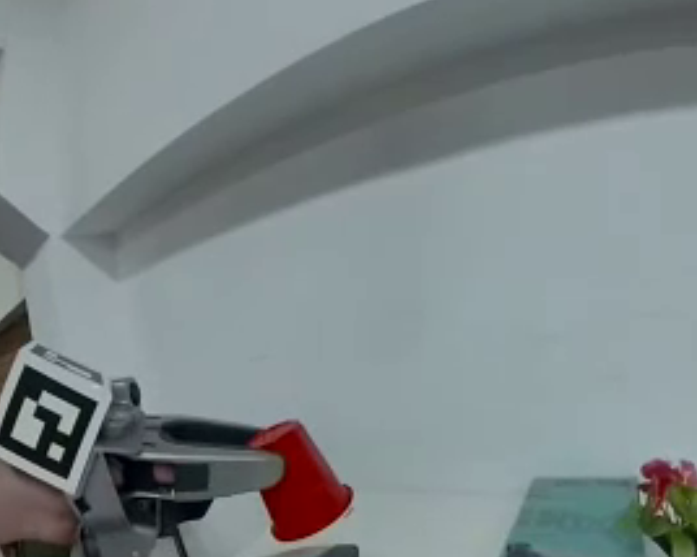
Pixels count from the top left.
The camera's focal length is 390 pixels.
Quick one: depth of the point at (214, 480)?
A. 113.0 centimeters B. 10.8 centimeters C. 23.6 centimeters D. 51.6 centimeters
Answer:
C
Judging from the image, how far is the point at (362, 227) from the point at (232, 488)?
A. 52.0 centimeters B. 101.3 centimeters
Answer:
A
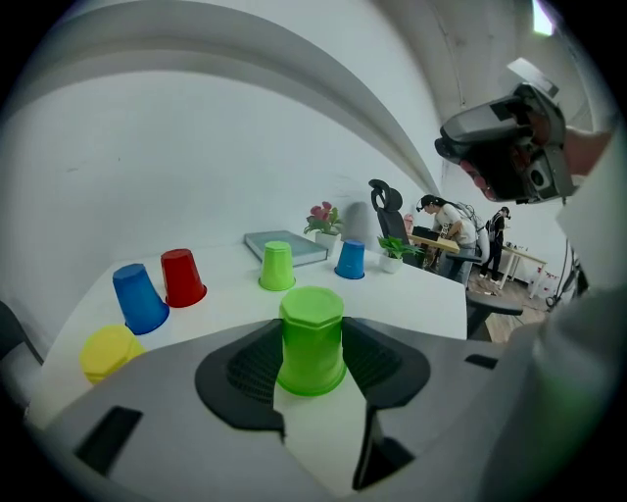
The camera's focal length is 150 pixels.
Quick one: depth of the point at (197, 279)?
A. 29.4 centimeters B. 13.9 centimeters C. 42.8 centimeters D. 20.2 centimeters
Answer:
D
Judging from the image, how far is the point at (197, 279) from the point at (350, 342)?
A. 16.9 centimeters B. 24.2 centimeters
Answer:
B
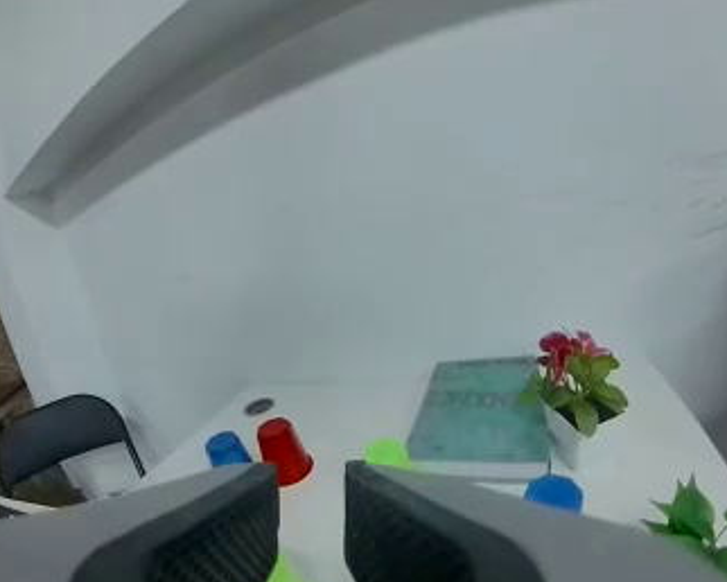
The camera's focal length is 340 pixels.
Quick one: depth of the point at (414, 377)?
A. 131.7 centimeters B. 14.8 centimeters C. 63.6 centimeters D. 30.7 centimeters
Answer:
C
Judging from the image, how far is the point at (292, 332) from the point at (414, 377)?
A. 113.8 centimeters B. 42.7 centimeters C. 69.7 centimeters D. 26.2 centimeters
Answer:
D
